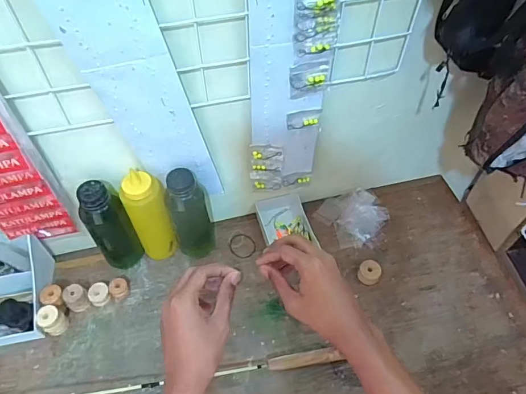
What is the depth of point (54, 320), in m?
0.617
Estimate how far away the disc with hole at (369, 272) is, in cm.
68.8
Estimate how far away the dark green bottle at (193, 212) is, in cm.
66.4
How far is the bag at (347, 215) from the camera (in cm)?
75.3
